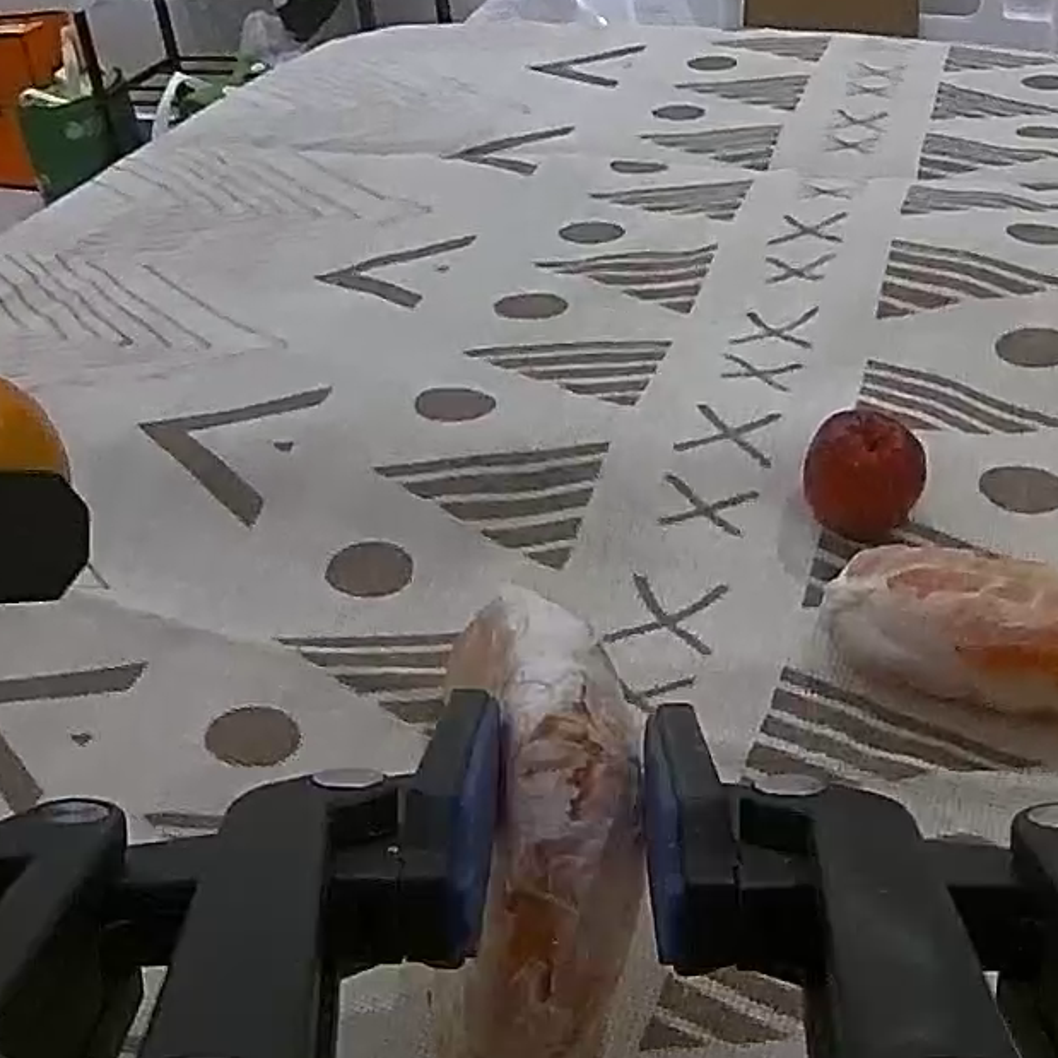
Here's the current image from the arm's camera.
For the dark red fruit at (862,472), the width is 2.3 cm.
